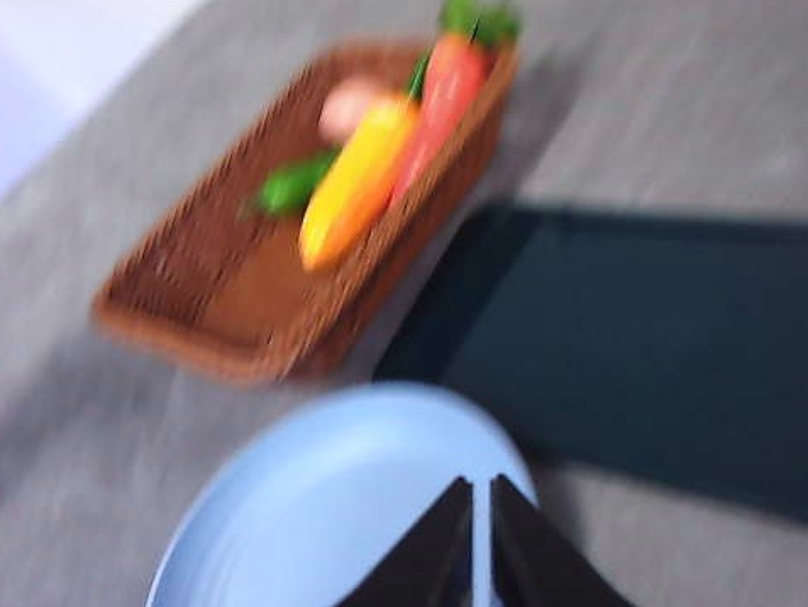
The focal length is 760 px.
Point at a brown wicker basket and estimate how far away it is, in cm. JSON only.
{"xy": [212, 292], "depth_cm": 53.1}
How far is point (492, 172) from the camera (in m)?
0.526
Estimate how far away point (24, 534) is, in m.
0.471
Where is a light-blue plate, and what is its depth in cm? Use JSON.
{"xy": [304, 546], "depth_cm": 38.6}
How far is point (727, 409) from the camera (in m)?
0.345
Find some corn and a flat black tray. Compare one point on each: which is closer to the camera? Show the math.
Corn: pixel (358, 180), depth: about 48.1 cm
Flat black tray: pixel (685, 351), depth: about 37.2 cm
Depths: 37.2 < 48.1
Answer: flat black tray
